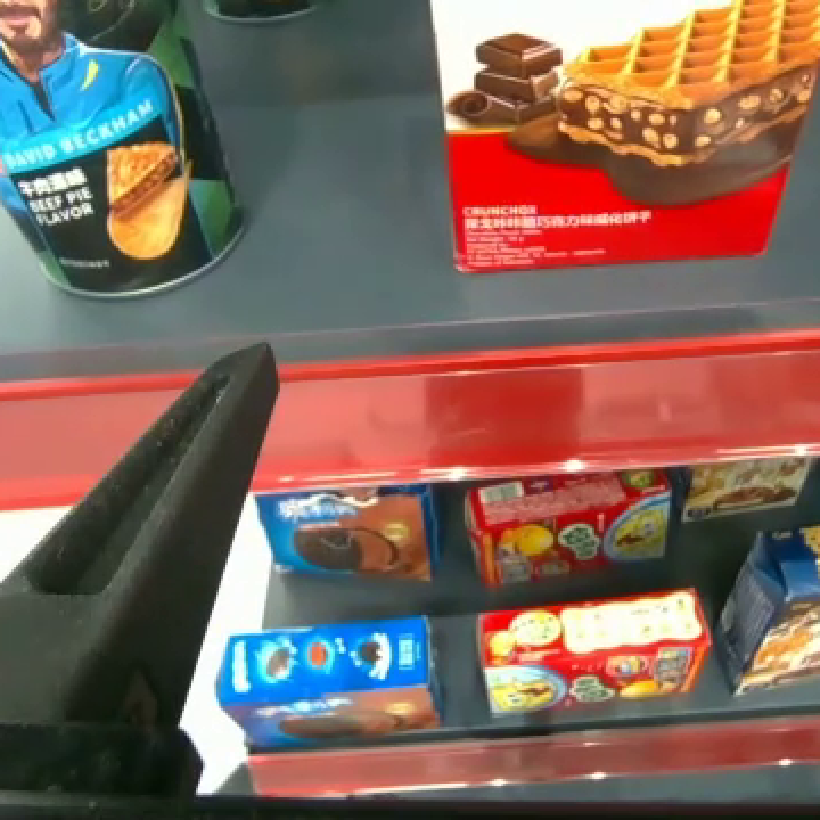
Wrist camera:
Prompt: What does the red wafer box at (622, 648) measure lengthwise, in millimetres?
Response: 145 mm

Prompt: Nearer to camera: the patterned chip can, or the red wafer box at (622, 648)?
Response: The patterned chip can

